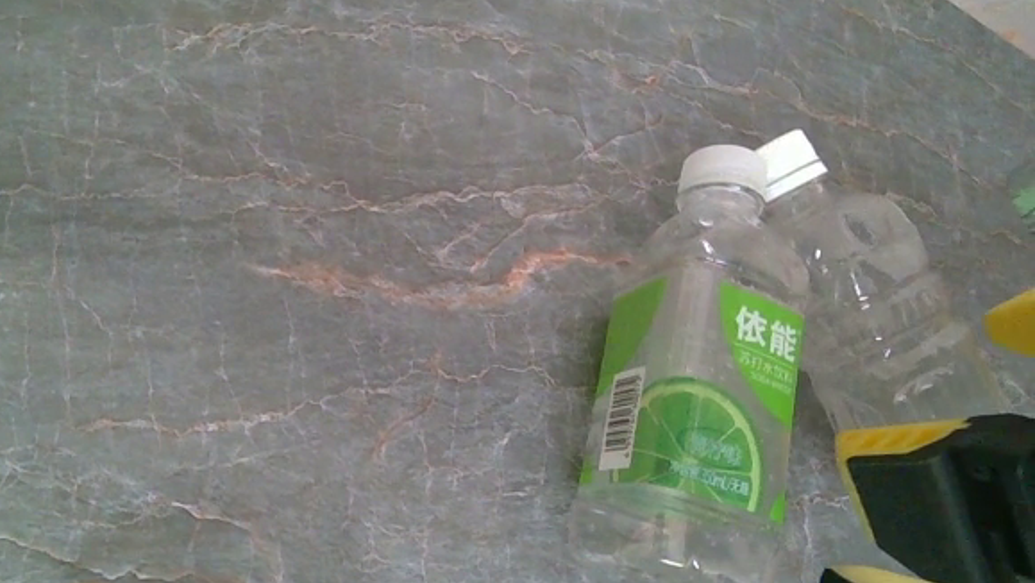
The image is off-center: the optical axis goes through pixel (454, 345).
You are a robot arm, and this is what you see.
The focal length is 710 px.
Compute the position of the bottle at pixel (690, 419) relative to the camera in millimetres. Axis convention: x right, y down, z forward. (72, 23, 214)
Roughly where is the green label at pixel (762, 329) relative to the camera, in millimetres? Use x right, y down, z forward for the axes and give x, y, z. (101, -5, 230)
